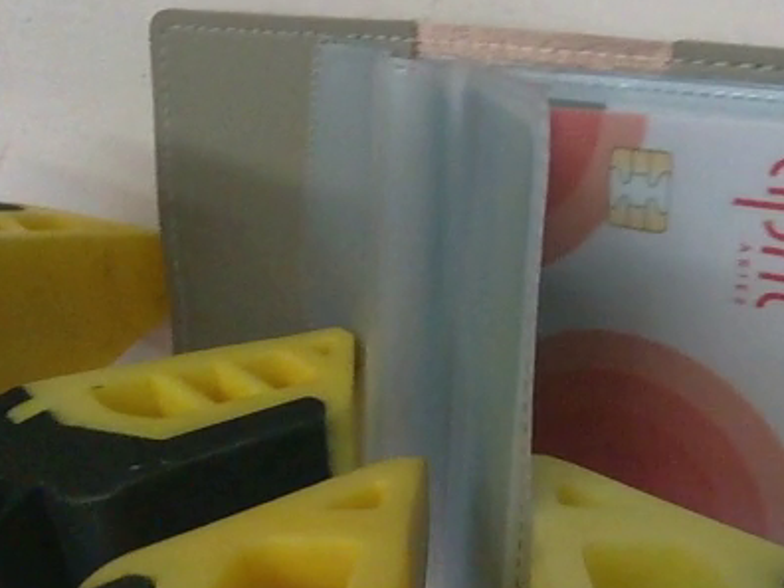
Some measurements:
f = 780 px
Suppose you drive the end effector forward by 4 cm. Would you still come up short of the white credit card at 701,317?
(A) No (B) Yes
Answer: (A) No
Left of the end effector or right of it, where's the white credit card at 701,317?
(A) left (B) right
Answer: (B) right
